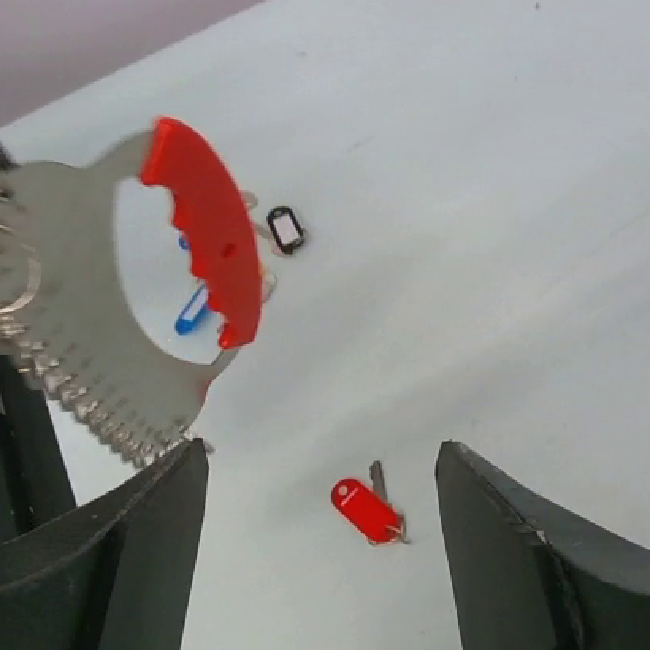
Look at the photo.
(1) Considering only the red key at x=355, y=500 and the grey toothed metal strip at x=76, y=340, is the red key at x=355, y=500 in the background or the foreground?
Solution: The background.
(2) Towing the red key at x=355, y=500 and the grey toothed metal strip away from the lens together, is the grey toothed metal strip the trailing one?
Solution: Yes.
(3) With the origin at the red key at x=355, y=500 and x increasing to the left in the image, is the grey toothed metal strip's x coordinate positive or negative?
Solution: Positive.
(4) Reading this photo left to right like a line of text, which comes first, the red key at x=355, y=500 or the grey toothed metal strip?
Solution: The grey toothed metal strip.
